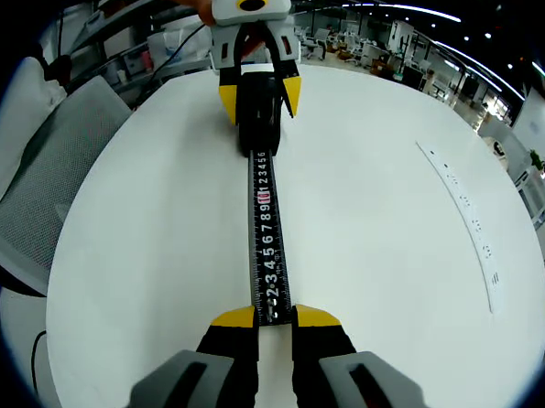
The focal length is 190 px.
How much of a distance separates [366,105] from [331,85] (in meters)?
0.111

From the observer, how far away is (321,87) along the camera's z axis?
0.364 m

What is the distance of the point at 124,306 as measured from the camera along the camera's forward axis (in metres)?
0.113

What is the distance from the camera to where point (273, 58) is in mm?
169

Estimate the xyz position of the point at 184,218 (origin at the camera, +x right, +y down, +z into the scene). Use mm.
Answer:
(-81, 12, 165)

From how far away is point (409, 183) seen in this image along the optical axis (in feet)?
0.641

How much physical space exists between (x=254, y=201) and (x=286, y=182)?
1.74 inches

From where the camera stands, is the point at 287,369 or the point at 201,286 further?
the point at 201,286

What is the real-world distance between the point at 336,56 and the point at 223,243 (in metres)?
5.601

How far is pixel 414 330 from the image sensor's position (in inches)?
3.98

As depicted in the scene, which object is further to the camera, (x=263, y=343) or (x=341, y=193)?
(x=341, y=193)

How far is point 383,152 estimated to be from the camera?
22.8 cm

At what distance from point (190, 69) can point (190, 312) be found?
1.137m

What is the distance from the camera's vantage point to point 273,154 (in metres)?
0.206

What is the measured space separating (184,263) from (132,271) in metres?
0.056

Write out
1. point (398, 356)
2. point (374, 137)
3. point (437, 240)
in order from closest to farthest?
point (398, 356), point (437, 240), point (374, 137)

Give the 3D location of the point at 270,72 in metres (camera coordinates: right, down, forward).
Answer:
(-0.003, -0.142, 0.174)

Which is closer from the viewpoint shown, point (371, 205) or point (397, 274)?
point (397, 274)

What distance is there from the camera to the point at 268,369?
95 millimetres

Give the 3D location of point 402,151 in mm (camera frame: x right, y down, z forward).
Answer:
(191, -82, 234)

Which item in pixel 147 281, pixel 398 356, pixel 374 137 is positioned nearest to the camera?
pixel 398 356

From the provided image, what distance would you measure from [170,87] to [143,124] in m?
0.220

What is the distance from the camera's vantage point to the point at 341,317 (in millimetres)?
116
